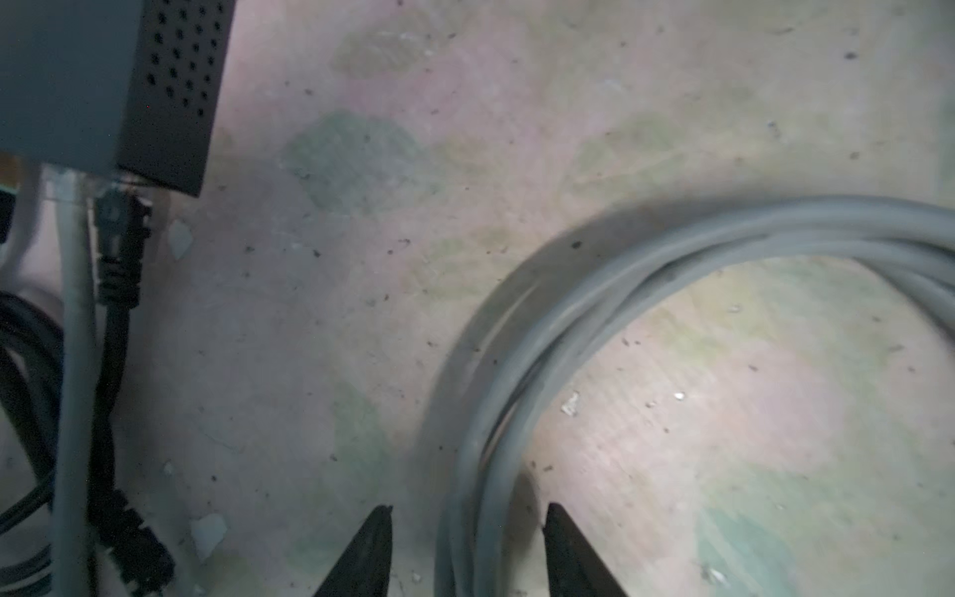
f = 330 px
The left/right displacement of the small black plug at [121, 223] relative to the tool tip is nine centimetres left.
I need to move sideways to line up with the switch at [170, 92], and the move is eight centimetres left.
Measured from the camera, the switch at [170, 92] is nine centimetres away.
